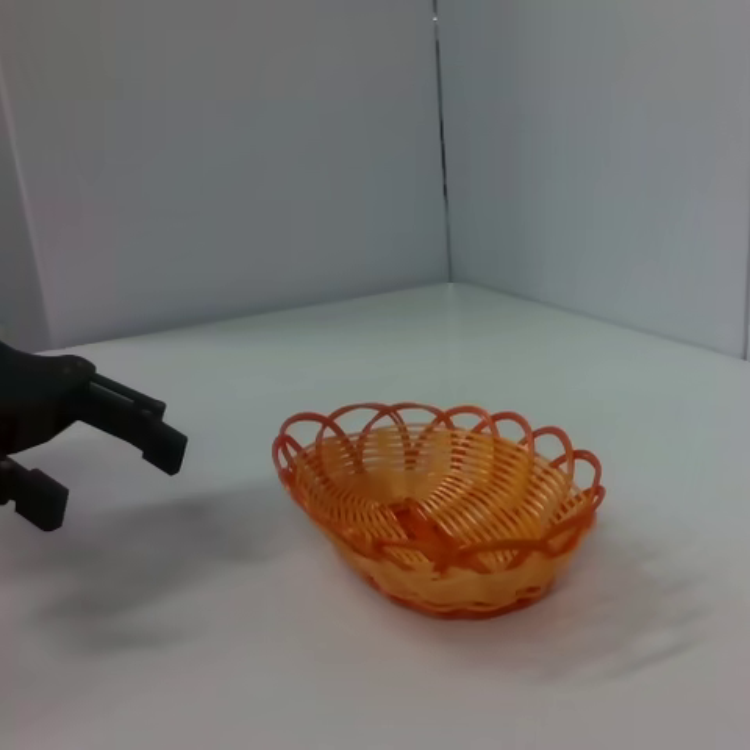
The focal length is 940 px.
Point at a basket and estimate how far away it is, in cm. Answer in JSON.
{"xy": [452, 516], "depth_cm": 43.4}
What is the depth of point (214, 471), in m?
0.537
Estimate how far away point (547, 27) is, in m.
0.810
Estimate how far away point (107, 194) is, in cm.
83.8
